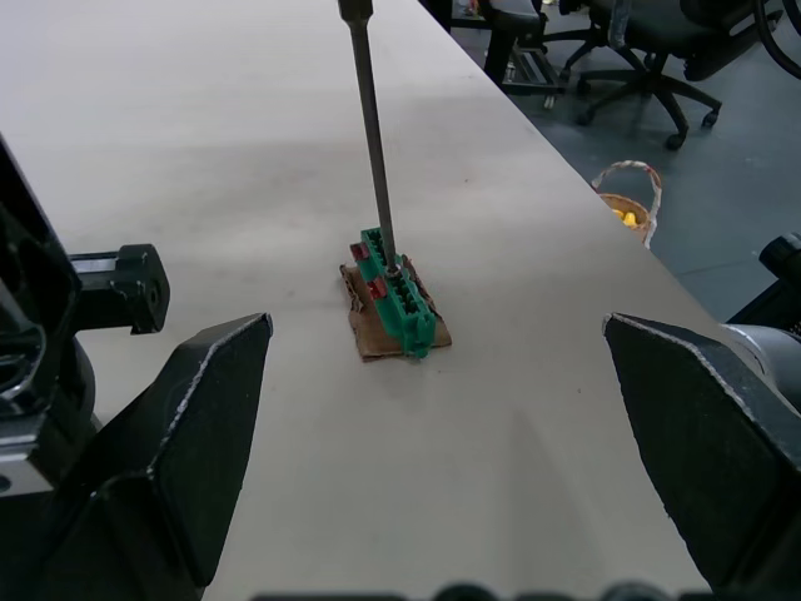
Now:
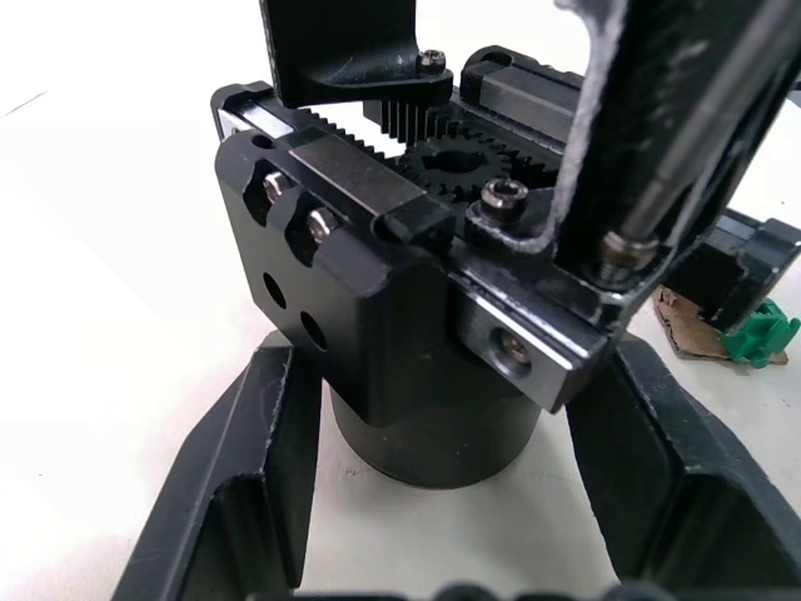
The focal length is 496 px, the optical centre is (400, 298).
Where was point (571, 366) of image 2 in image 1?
moved
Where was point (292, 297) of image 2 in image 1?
out of view
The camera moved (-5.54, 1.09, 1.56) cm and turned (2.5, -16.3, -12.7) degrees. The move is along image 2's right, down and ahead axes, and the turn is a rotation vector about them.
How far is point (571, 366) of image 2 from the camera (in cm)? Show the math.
In image 1: it moved, so can't triangulate
Depth ≈ 5.2 cm
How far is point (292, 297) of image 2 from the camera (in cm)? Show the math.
In image 1: out of view, so can't triangulate
Depth ≈ 6.7 cm
